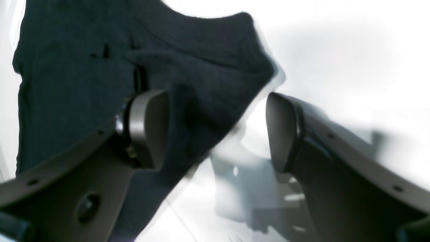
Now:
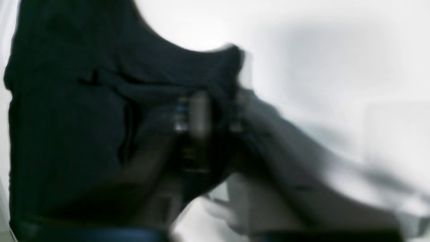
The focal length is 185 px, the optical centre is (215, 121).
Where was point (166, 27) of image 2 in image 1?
[185, 9]
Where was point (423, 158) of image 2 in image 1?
[412, 114]
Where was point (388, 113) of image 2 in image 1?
[382, 76]
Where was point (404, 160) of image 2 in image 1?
[396, 117]
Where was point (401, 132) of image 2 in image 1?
[393, 92]
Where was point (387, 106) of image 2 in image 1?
[381, 70]
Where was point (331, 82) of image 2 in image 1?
[333, 52]
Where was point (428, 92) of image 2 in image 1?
[416, 56]
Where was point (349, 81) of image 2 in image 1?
[349, 49]
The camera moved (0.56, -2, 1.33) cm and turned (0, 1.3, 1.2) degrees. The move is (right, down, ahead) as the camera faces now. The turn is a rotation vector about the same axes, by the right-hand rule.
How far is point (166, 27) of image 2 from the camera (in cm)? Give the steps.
Match in image 1: (185, 9)
Lens distortion: small
Corrected for the turn = (185, 9) rotated by (0, -1.3, -1.2) degrees = (178, 9)
Disparity in y = 9 - 27 = -18 px
Pixels from centre = 9 - 121 = -112 px
Depth = (focal length * move down - pixels from centre * move ahead) / disparity = (185 * (-2) - (-112) * 1.33) / (-18) = (-370 - (-148.96)) / (-18) = -221.04 / (-18) = 12.3 cm
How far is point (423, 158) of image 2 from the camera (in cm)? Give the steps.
Match in image 1: (412, 114)
Lens distortion: too large to triangulate
Depth ≈ 7.3 cm
